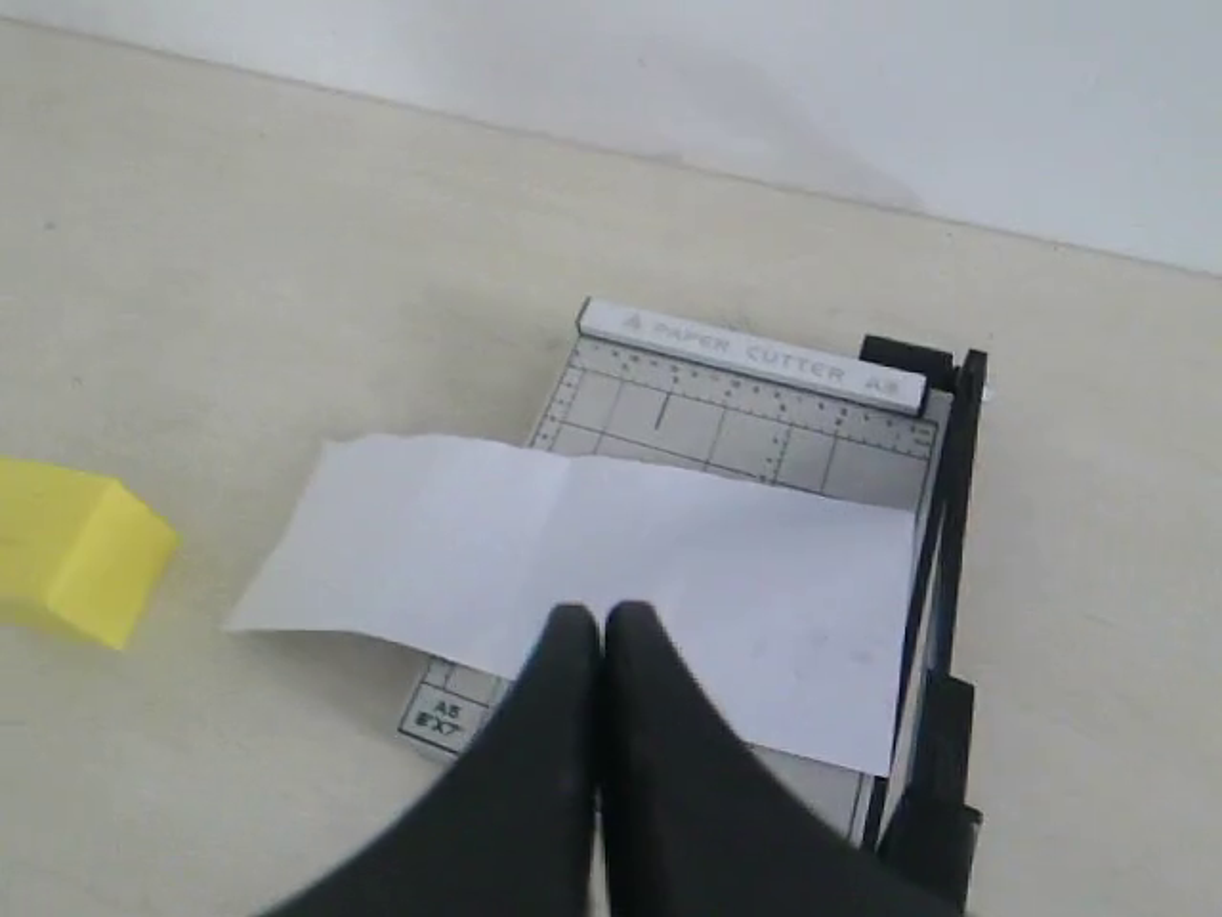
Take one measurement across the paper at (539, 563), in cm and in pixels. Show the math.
True span ~ 29.2 cm
Edge pixels: (296, 509), (900, 645)
Apparent span = sqrt((900 - 296)**2 + (645 - 509)**2) = 619 px
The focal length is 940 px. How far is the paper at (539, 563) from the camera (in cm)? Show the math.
Depth = focal length * true span / apparent span = 940 * 29.2 / 619 = 44.3 cm
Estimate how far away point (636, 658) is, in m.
0.100
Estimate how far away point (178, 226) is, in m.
0.594
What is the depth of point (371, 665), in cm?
42.8
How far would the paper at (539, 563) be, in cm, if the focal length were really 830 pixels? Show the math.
Depth = focal length * true span / apparent span = 830 * 29.2 / 619 = 39.2 cm
